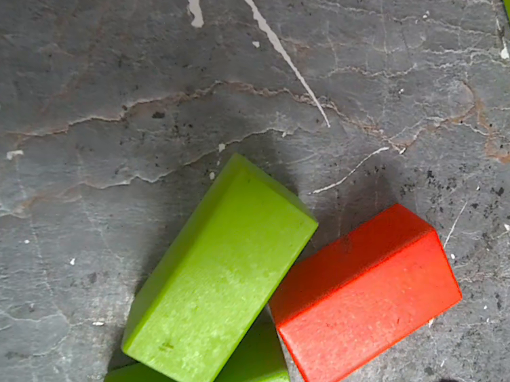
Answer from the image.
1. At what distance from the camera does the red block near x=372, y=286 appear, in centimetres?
14.8 cm
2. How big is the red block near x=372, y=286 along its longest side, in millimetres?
59 mm
